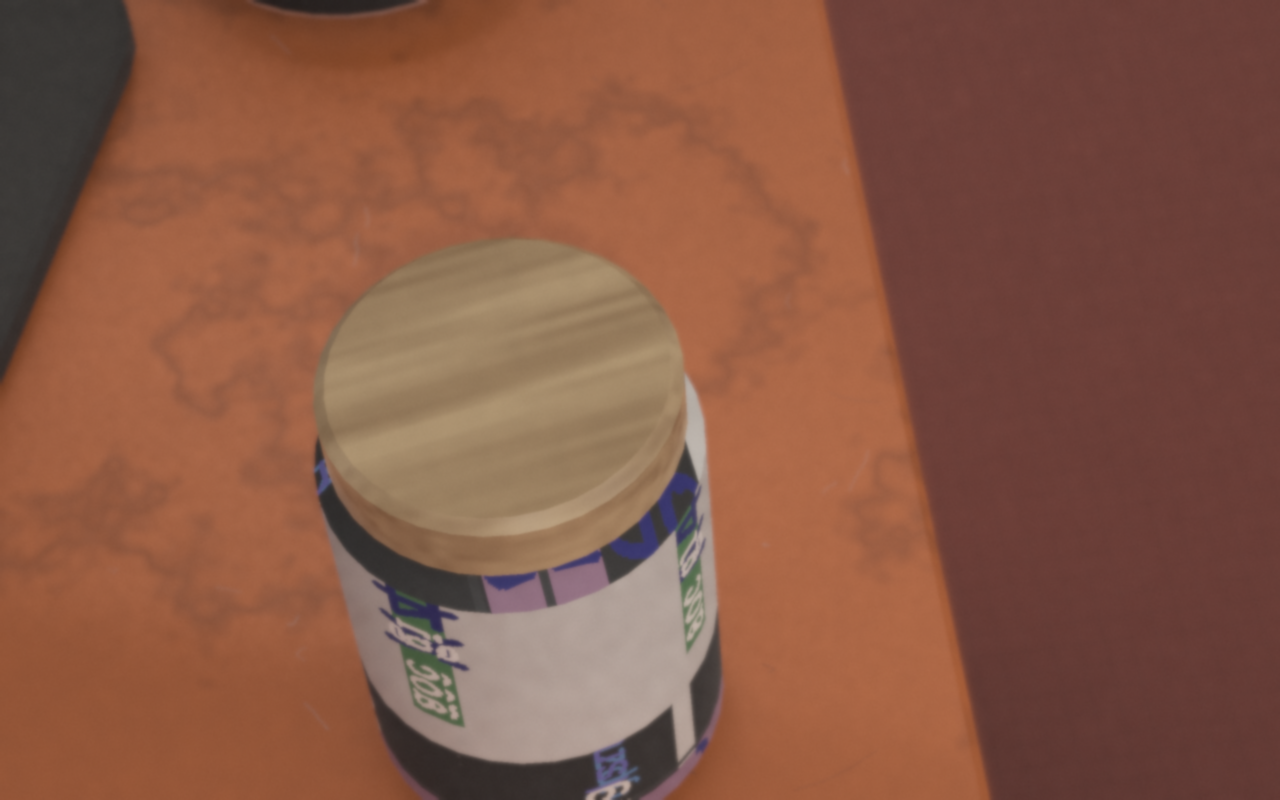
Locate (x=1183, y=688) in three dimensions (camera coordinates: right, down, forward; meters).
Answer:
(0.234, 0.124, 1.259)

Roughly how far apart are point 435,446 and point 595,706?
60 millimetres

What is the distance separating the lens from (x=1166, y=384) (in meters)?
1.355

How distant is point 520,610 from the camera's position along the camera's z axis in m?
0.459

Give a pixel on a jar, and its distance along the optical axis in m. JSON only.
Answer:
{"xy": [522, 524], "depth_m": 0.446}

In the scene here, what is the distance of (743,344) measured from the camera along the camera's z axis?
591 mm

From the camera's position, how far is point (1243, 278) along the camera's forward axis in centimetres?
138.9

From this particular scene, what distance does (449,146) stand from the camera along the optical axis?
2.057 feet

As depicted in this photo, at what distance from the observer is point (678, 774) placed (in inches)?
20.56

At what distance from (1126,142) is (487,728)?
3.305 ft

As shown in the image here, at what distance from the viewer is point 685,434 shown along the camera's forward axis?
468 mm

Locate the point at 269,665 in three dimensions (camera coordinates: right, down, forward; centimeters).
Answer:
(-7.0, 5.0, 55.2)

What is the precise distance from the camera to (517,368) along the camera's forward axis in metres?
0.462

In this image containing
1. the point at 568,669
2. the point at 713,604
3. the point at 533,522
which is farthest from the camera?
the point at 713,604

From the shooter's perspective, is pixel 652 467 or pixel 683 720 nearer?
pixel 652 467

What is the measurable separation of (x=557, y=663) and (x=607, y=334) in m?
0.054

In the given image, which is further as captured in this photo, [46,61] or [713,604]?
[46,61]
